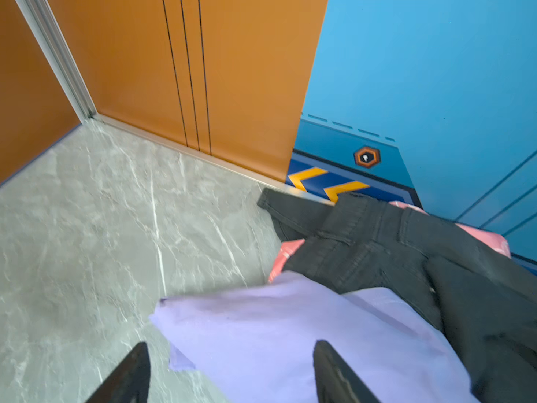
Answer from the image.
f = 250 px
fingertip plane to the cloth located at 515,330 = 14.7 cm
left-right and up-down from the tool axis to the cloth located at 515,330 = right: 35.6 cm, down: 17.4 cm
